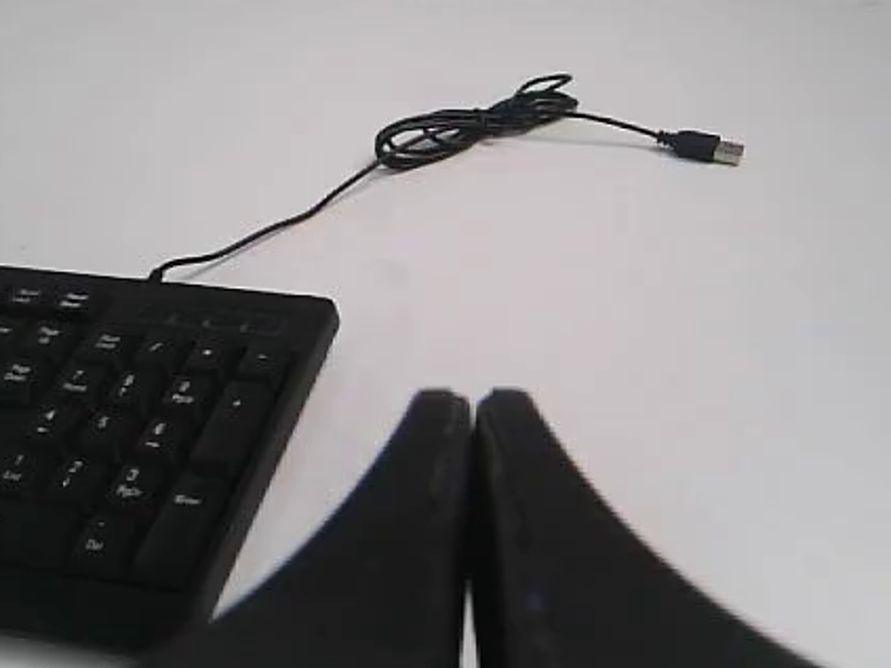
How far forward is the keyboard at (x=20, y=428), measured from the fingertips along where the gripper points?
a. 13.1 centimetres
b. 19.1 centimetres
b
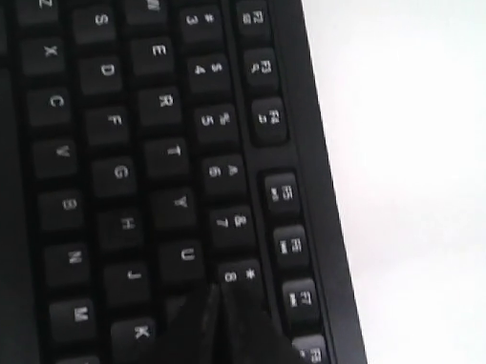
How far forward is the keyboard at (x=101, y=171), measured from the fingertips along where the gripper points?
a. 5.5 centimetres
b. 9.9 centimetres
a
